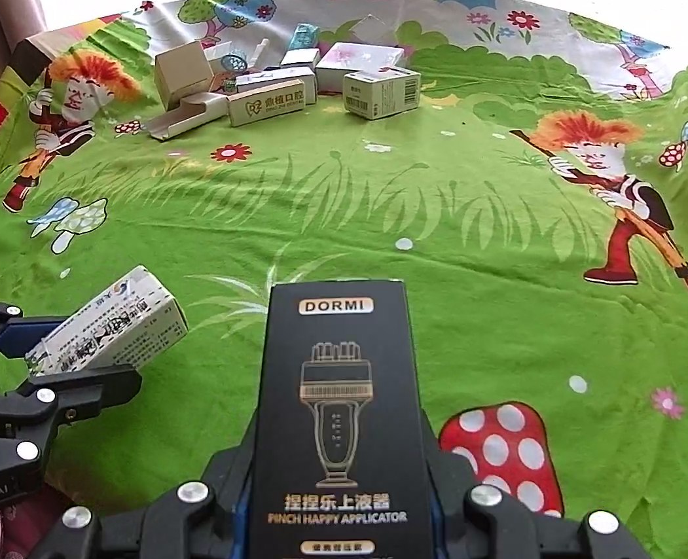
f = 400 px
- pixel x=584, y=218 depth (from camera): 25cm
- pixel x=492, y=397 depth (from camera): 16cm
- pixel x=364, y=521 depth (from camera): 7cm
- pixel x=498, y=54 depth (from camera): 42cm
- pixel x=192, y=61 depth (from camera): 36cm
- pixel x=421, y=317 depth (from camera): 19cm
